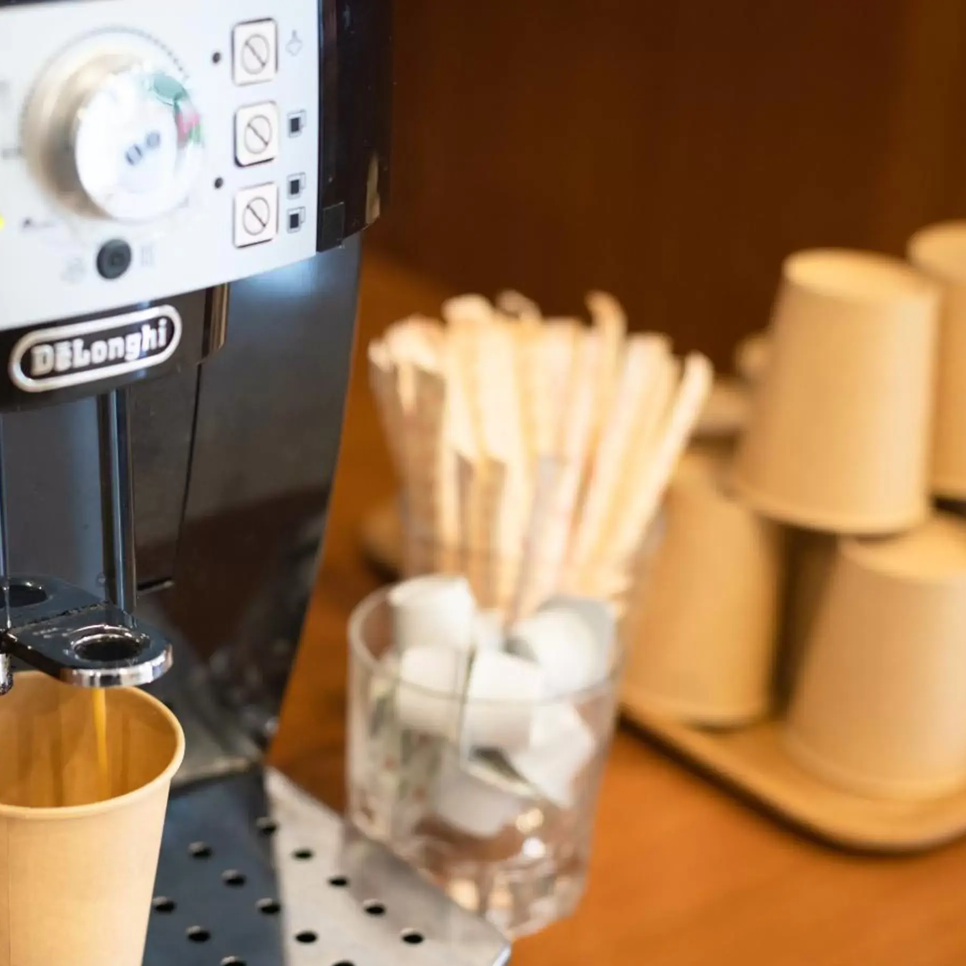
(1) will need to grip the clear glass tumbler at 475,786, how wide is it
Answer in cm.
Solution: I'd say 10.0 cm.
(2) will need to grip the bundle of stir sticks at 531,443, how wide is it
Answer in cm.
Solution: I'd say 10.2 cm.
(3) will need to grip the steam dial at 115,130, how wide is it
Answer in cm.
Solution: I'd say 4.4 cm.
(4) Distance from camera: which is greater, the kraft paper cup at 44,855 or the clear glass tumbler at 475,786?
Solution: The clear glass tumbler is the more distant one.
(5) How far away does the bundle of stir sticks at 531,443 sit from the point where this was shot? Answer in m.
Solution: It's about 0.962 m away.
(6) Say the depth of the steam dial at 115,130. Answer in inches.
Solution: 26.1 in or so.
